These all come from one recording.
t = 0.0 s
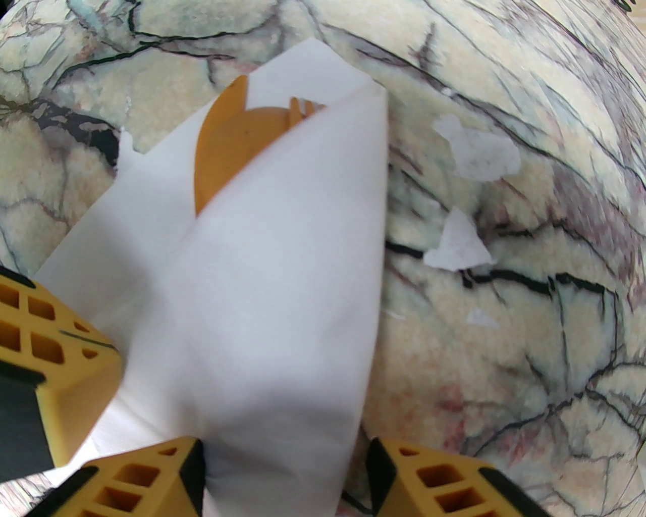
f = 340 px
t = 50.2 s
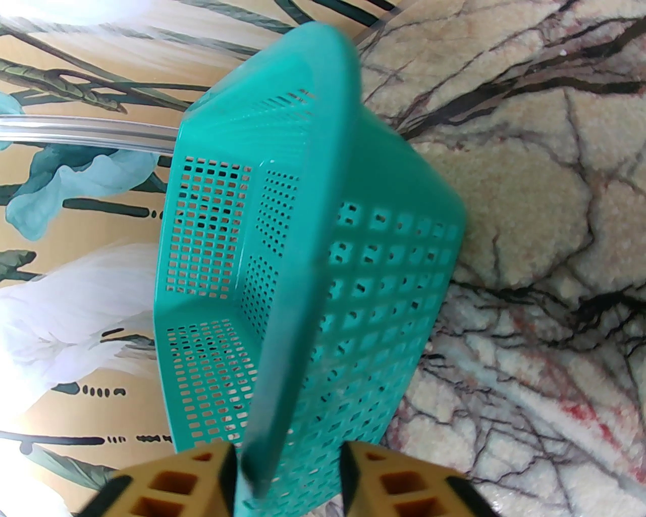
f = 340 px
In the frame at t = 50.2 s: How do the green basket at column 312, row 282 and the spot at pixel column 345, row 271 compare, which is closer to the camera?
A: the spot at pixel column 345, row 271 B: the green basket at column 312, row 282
B
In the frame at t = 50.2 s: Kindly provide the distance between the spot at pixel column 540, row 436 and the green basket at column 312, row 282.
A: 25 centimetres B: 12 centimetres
B
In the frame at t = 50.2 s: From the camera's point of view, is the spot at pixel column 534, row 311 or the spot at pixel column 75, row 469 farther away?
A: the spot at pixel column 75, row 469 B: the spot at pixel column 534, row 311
A
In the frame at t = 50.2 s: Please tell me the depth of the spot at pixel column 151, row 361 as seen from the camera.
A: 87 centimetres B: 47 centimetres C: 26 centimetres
B
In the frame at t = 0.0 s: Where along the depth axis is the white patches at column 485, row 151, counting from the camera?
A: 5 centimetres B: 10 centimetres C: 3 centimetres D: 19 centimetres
B
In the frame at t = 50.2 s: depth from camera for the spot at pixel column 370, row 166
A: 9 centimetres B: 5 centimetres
A
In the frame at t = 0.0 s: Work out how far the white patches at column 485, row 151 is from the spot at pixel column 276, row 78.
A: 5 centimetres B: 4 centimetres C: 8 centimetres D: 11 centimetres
C
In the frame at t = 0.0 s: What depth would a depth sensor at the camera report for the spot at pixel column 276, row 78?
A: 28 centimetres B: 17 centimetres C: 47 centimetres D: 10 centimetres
D
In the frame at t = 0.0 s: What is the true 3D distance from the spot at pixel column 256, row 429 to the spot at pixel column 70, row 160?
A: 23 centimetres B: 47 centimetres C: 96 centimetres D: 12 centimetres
D
